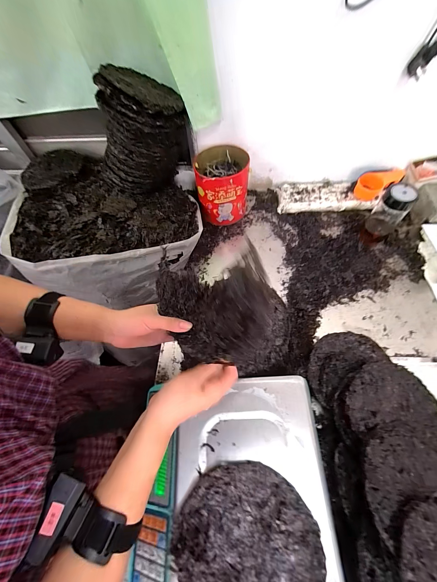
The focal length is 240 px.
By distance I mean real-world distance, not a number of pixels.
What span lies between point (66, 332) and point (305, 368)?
1.678 ft

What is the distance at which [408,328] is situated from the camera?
0.641m

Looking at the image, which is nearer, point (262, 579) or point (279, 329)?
point (262, 579)

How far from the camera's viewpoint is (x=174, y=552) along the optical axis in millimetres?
325

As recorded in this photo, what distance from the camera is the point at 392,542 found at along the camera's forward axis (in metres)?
0.355

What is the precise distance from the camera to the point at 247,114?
2.301 feet

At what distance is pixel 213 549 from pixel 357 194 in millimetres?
970

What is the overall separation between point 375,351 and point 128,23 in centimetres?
98.9

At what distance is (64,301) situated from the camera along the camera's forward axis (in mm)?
345

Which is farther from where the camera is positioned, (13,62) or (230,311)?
(13,62)

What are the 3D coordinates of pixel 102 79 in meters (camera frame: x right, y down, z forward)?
(-0.266, -0.488, 0.553)

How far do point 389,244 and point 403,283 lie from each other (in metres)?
0.140

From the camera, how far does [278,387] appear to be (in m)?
0.434

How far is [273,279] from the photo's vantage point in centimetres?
73.3

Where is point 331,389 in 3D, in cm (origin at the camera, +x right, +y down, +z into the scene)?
(25.9, 22.6, 55.2)

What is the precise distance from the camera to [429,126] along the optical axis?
0.689 metres

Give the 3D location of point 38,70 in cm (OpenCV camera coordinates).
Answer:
(-46.7, -57.1, 62.3)

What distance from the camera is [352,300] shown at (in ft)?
2.258

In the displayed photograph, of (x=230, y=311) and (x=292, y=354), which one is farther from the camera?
(x=292, y=354)

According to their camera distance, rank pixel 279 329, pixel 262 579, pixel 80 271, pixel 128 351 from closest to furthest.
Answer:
pixel 262 579 < pixel 279 329 < pixel 80 271 < pixel 128 351

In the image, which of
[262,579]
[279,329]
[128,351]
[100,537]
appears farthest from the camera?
[128,351]

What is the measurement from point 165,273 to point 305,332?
1.437ft

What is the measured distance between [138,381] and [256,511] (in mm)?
390
